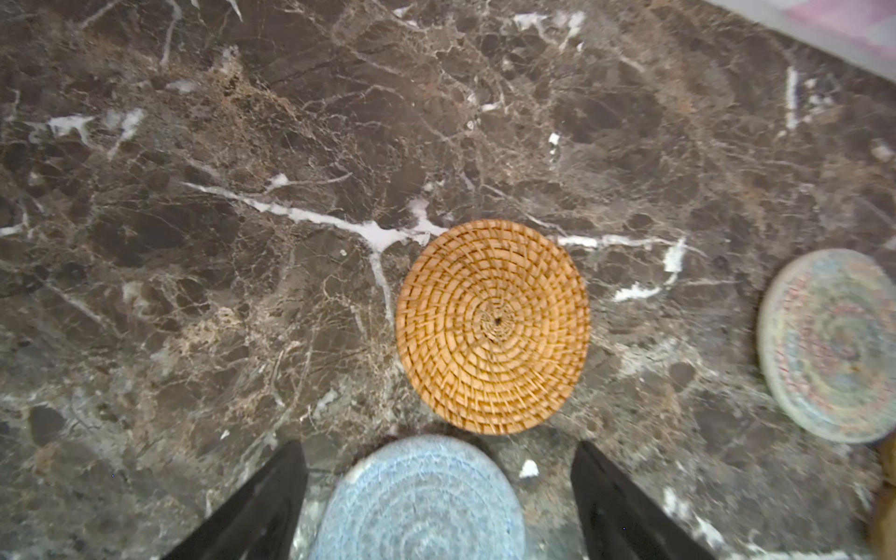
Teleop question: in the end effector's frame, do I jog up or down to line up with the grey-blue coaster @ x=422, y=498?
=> down
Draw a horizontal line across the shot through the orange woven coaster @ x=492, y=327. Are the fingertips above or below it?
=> below
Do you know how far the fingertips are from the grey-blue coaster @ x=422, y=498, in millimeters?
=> 83 mm
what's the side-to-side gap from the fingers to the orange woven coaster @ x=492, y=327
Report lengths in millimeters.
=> 32 mm to the right
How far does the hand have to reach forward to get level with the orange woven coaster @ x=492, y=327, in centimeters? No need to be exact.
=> 8 cm
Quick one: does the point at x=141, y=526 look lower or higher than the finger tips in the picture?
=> lower
